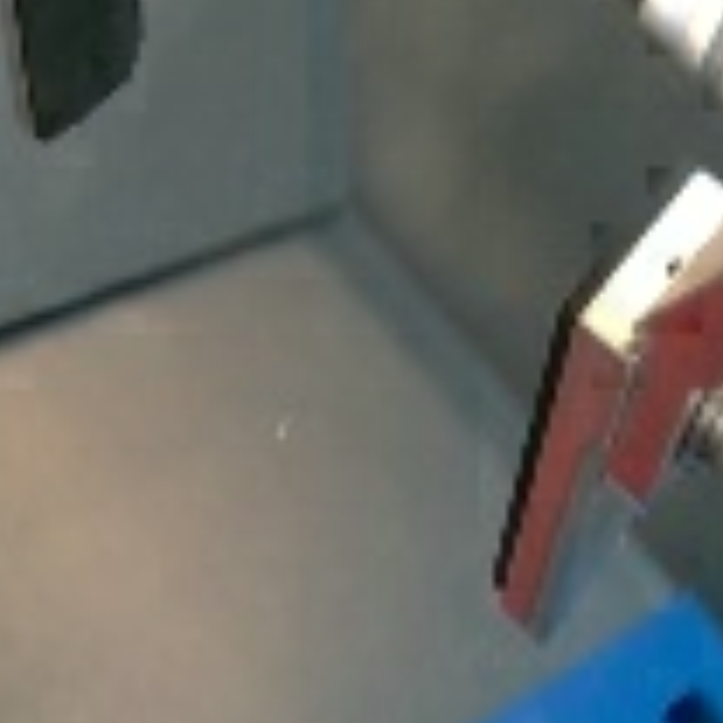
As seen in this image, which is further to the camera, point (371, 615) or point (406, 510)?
point (406, 510)

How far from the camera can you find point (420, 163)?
0.600 metres

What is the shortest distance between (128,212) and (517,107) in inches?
8.01

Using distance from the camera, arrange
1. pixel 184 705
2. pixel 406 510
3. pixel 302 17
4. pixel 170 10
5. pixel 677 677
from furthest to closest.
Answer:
pixel 302 17
pixel 170 10
pixel 406 510
pixel 677 677
pixel 184 705

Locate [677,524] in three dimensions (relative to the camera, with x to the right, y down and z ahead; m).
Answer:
(0.152, 0.061, 0.543)

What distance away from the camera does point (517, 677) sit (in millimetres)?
463

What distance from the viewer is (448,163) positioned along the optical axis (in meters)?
0.593

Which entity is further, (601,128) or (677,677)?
(601,128)

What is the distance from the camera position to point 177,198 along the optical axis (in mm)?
524

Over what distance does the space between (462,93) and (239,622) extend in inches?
10.54

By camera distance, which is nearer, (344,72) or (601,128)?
(601,128)

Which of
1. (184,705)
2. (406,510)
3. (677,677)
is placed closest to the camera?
(184,705)

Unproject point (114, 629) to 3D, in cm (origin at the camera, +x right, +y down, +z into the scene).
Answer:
(-9.0, 7.4, 38.6)

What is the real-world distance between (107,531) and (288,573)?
0.249ft

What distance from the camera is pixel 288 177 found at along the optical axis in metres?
0.585

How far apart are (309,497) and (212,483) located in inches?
1.78

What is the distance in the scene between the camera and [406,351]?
0.569m

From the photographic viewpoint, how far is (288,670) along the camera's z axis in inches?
16.13

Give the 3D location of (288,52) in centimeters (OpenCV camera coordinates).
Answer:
(-4.0, -12.2, 58.9)

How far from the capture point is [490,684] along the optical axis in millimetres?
453

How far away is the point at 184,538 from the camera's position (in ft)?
1.400
